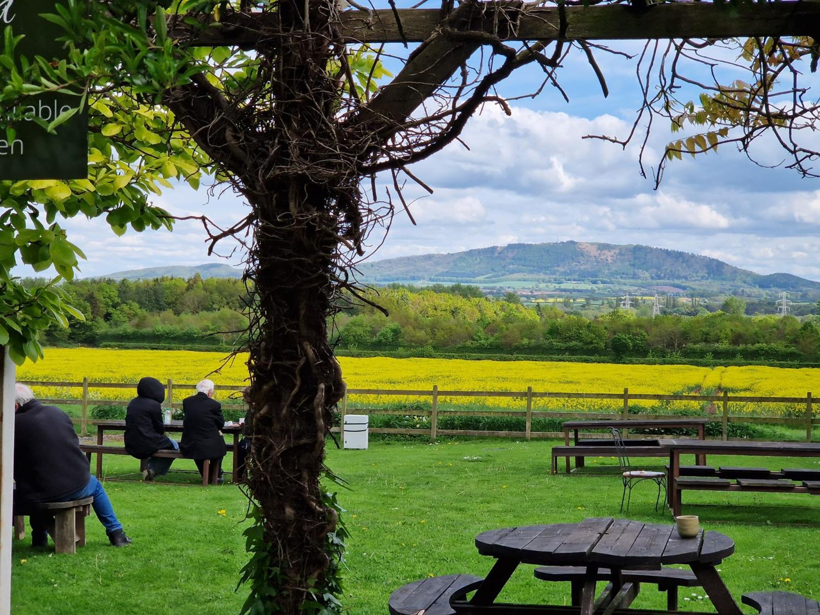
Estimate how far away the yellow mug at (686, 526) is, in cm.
426.2
